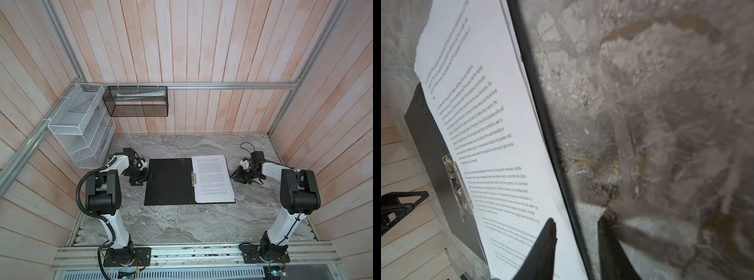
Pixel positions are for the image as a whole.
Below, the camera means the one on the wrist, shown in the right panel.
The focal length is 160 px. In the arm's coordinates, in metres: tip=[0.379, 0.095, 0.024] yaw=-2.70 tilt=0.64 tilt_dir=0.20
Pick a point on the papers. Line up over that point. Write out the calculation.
Papers: pixel (479, 121)
Spot straight below the gripper: (585, 213)
Error right in the picture ~ -0.108 m
Error up in the picture ~ 0.045 m
Picture right, in the arm's axes = (cos(yaw), sin(yaw)) = (cos(-2.70), sin(-2.70)) = (-0.904, -0.427)
Picture up, in the arm's axes = (-sin(yaw), cos(yaw)) = (0.427, -0.904)
Move = error right * picture right + error up * picture up = -0.108 * (-0.904, -0.427) + 0.045 * (0.427, -0.904) = (0.117, 0.005) m
Goal = tip + move = (0.379, 0.095) + (0.117, 0.005) = (0.496, 0.100) m
Length of the move = sqrt(0.117**2 + 0.005**2) = 0.117 m
Lined up before moving (within 0.02 m)? 0.117 >= 0.02, so no
